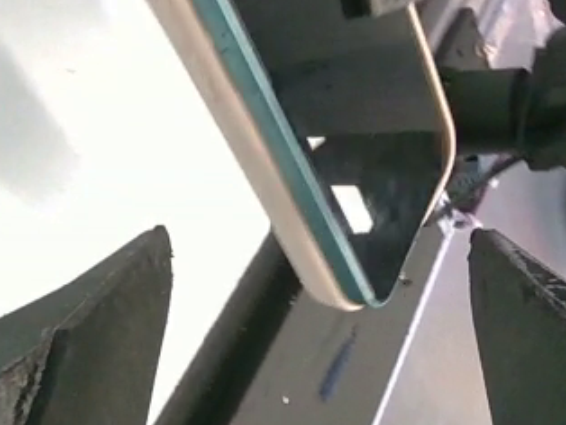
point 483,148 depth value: 0.485 metres.
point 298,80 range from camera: 0.164 metres.
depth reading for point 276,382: 0.369 metres.
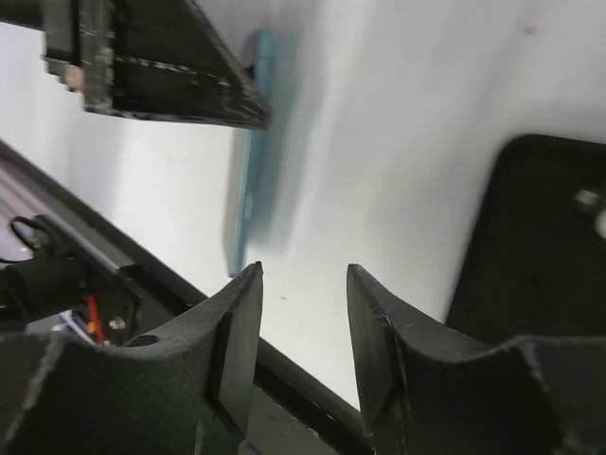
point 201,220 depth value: 0.310 metres.
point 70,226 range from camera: 0.416 metres.
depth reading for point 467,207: 0.200 metres.
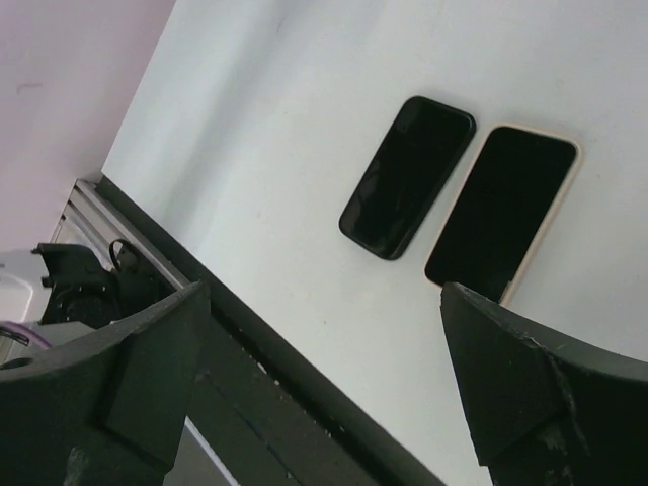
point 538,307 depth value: 0.307 metres.
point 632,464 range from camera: 0.060 metres.
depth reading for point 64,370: 0.071 metres.
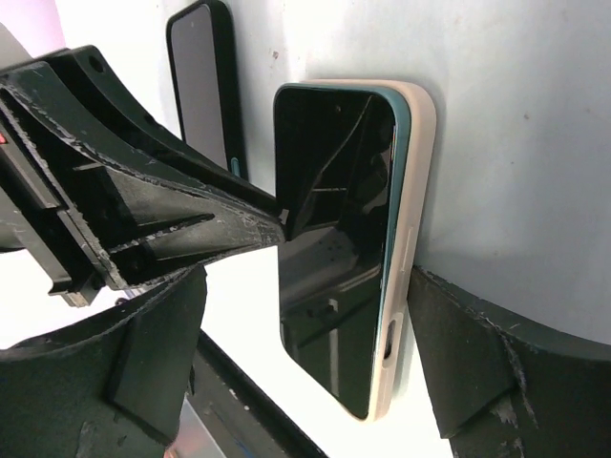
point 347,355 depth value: 0.170 metres.
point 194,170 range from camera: 0.176 metres.
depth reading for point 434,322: 0.117 metres.
